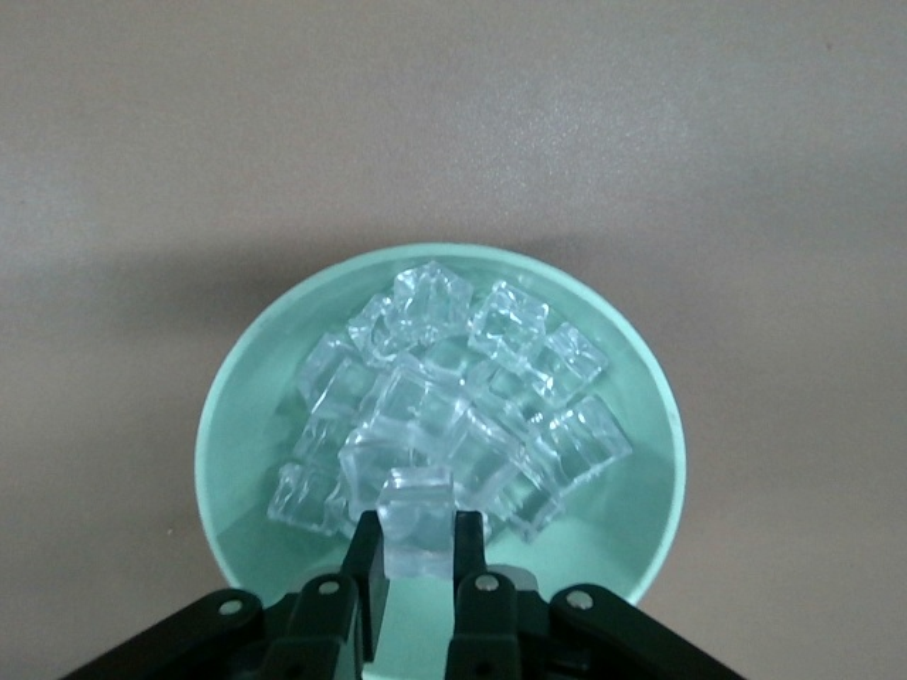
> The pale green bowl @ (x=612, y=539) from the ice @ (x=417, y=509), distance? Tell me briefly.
Approximately 63 mm.
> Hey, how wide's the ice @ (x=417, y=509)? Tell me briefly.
roughly 20 mm
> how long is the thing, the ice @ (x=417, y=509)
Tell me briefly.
30 mm end to end.
